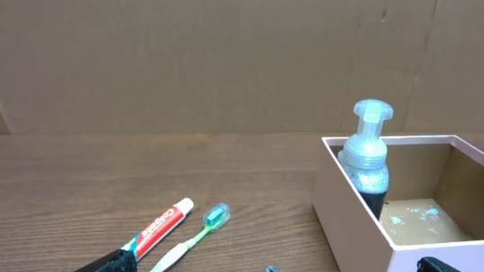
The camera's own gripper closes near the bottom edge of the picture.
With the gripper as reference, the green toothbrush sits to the left.
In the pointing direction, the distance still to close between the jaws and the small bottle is 182 millimeters.
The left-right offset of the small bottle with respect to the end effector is 83 millimeters to the right.
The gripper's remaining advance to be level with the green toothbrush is 216 millimeters.
